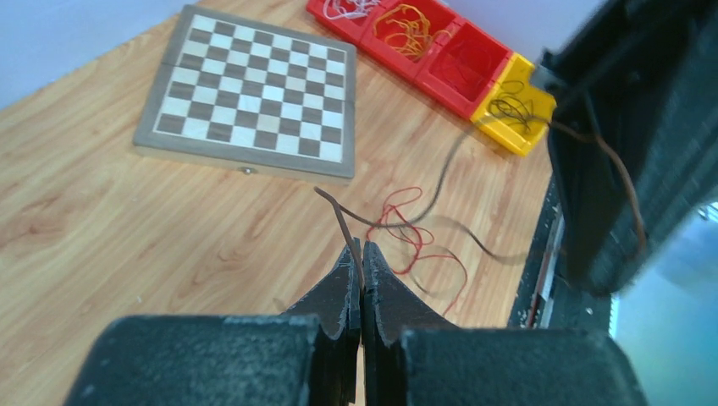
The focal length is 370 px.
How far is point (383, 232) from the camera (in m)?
0.53
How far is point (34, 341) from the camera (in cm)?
35.7
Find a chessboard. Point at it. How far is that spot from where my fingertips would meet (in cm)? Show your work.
Where the fingertips would meet: at (362, 249), depth ≈ 14.9 cm
Chessboard: at (247, 113), depth ≈ 52.5 cm
Ahead = object depth - fingertip depth = 52.5 - 14.9 = 37.6 cm
Right of the fingertips ≈ -16.8 cm
Down from the fingertips ≈ -15.1 cm
Distance = √(ahead² + right² + down²) = √(37.6² + (-16.8)² + (-15.1)²) = 43.9 cm
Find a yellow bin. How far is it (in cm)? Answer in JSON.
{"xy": [524, 101], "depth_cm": 74.7}
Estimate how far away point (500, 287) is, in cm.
54.1
